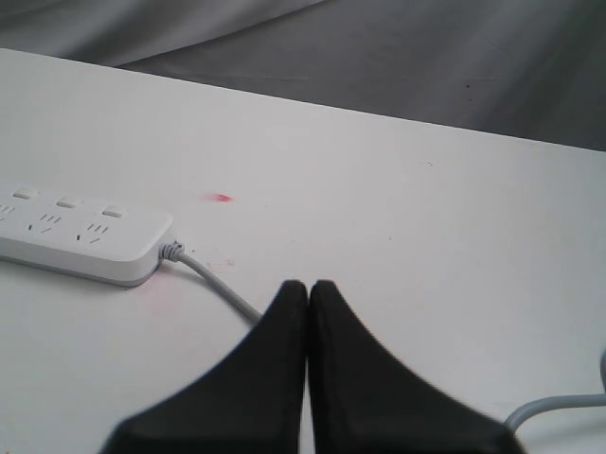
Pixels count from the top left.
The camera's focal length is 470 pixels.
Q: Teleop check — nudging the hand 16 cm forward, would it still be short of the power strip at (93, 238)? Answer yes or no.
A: Yes
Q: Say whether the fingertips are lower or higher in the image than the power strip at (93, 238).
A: Lower
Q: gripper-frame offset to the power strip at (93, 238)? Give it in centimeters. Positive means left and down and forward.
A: 16.1, 7.6, 23.4
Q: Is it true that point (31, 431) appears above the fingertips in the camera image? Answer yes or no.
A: No
